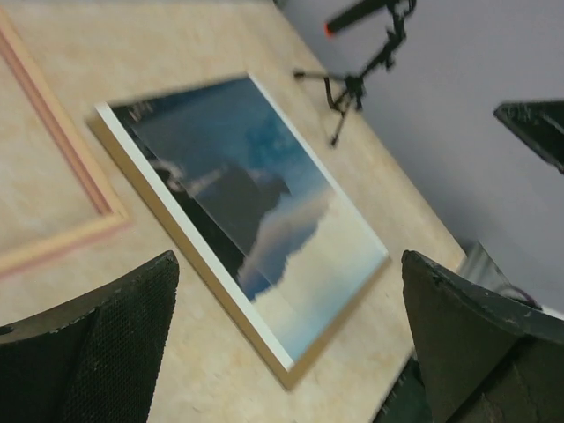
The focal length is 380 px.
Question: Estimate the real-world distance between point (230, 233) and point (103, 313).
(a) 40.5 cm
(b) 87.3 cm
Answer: a

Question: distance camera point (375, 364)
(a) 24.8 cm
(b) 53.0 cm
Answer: b

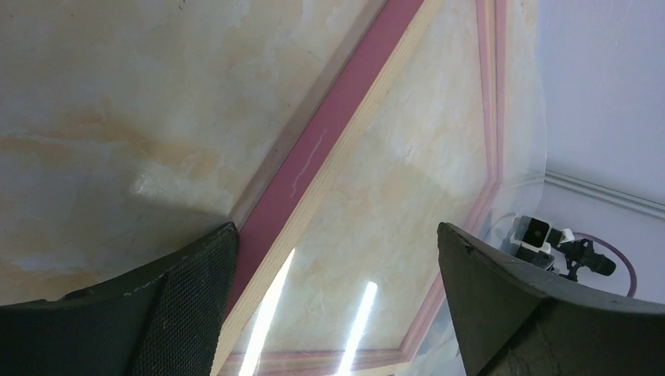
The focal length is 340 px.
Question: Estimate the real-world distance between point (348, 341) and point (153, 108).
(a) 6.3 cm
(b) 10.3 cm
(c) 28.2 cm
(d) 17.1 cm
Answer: c

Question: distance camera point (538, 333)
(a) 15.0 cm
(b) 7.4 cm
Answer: b

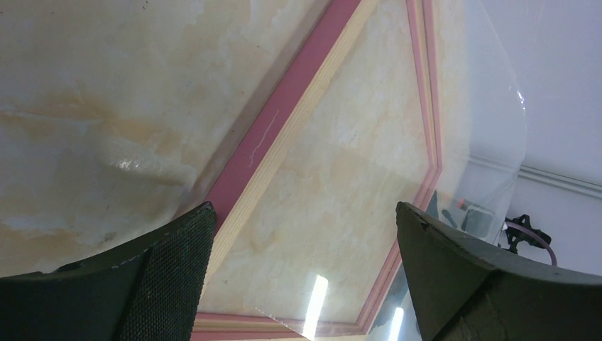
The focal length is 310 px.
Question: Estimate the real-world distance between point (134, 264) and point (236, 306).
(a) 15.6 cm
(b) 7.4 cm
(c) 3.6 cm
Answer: a

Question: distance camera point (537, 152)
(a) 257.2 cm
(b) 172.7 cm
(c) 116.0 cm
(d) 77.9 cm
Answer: d

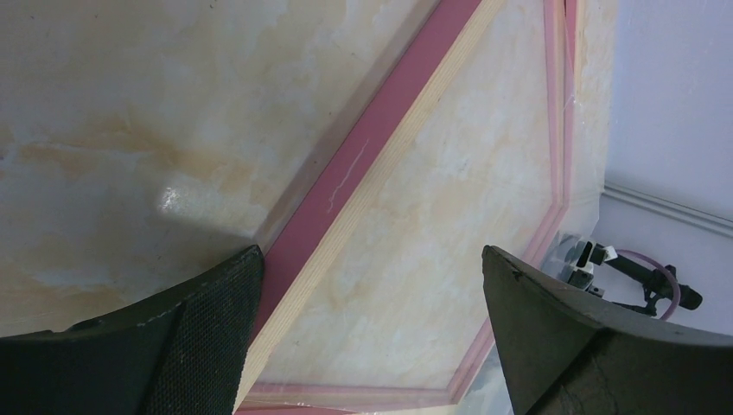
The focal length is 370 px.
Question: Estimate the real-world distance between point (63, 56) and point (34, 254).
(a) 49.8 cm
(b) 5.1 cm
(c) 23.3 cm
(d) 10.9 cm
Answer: b

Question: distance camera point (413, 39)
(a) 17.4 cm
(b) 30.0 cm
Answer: a

